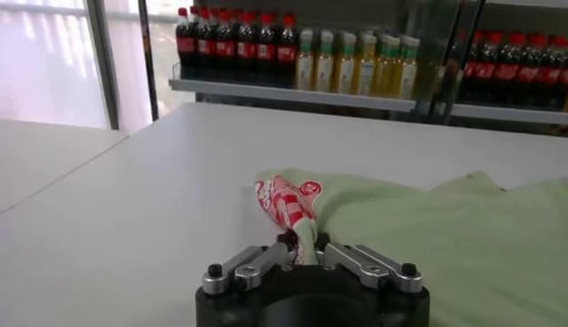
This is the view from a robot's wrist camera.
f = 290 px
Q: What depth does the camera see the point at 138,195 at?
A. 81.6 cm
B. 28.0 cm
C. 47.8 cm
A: B.
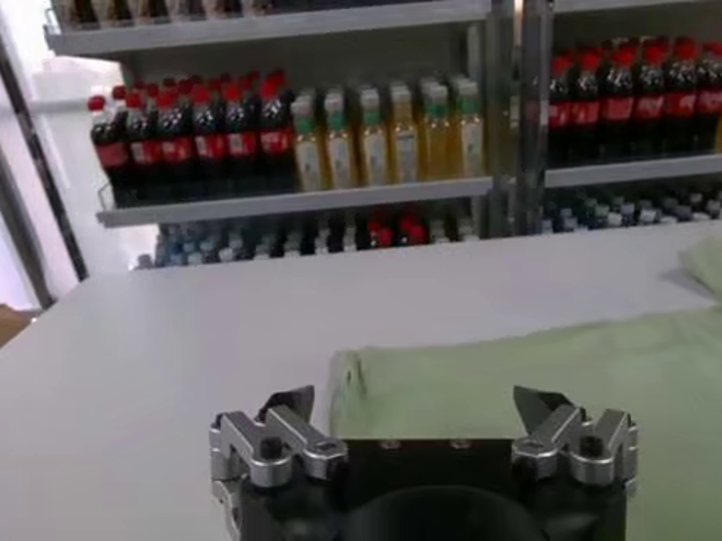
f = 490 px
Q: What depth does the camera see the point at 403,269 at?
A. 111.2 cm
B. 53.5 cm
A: B.
